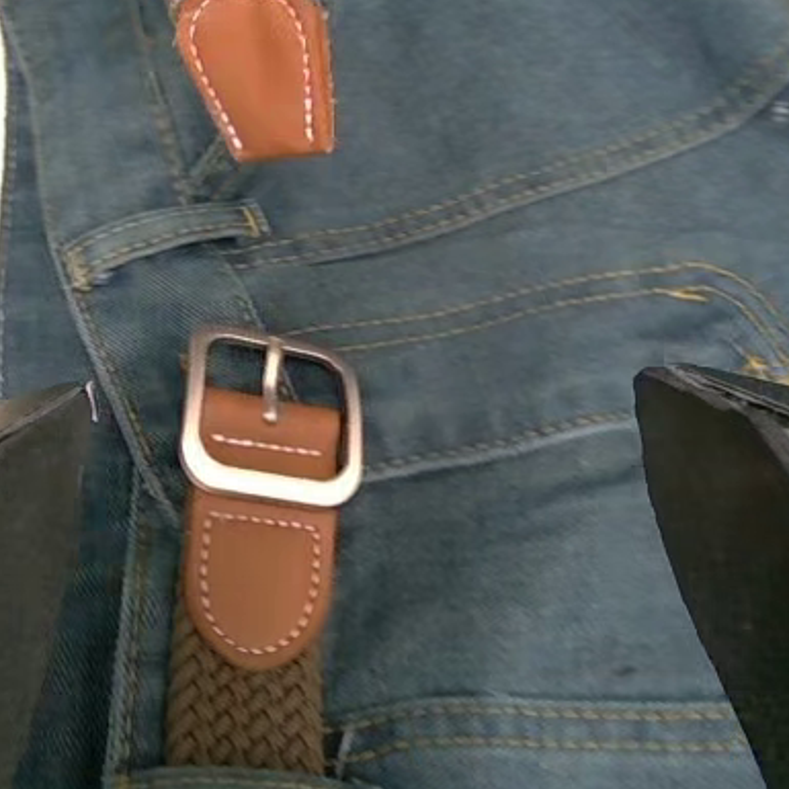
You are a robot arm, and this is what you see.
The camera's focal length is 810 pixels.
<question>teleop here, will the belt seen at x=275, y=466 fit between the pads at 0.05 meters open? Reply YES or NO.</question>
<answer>YES.</answer>
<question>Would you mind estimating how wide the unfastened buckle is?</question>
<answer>Approximately 0.04 meters.</answer>
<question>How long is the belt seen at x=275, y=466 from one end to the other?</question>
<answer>Approximately 0.08 meters.</answer>
